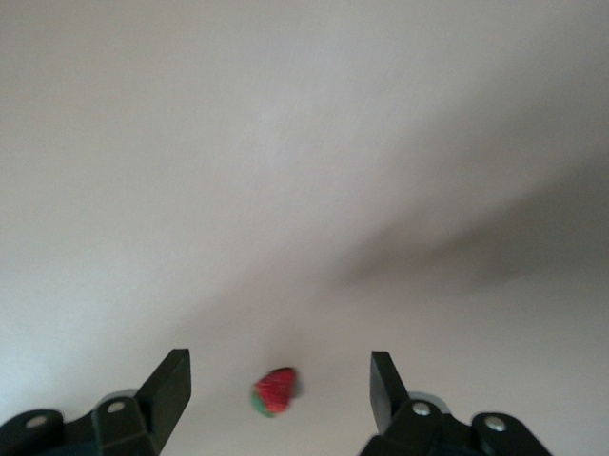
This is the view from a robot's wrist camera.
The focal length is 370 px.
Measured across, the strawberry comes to 3 cm.
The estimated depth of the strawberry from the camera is 29 cm.
